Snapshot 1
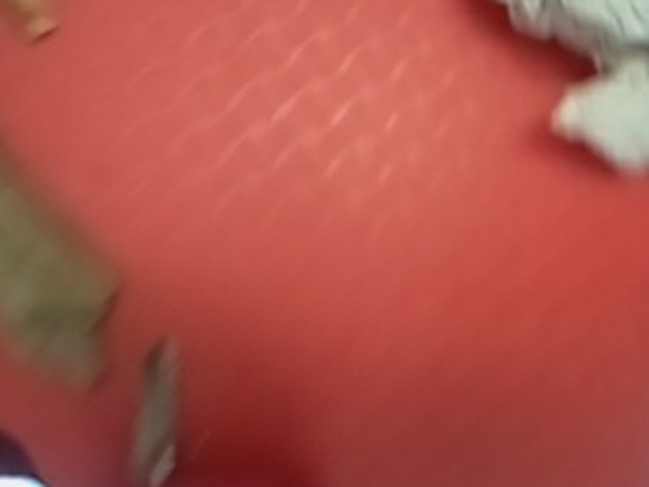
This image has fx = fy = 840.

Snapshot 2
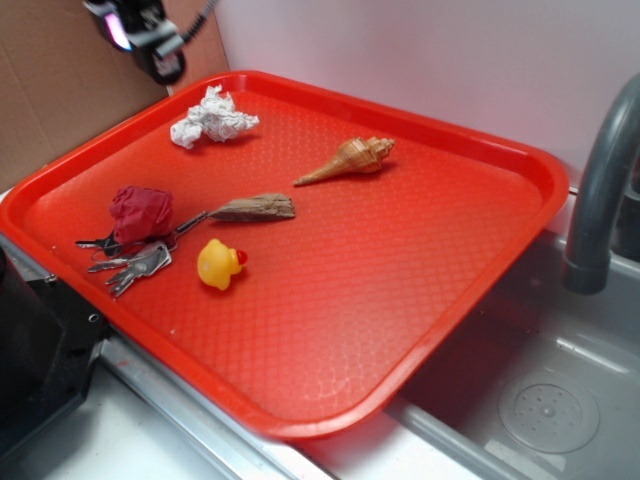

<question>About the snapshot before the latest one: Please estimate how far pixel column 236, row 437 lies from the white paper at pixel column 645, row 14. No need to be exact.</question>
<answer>123 mm</answer>
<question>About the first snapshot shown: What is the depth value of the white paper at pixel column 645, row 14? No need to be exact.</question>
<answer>152 mm</answer>
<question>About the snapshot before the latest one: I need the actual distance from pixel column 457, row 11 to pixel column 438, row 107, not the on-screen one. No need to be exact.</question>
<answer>23 mm</answer>
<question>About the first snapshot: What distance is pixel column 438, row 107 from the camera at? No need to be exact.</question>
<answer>188 mm</answer>
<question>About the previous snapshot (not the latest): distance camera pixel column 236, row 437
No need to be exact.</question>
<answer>188 mm</answer>
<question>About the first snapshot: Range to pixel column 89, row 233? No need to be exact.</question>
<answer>186 mm</answer>
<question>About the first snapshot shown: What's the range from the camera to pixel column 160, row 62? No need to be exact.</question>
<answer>185 mm</answer>
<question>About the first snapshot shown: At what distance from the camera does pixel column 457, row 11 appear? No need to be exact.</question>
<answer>187 mm</answer>
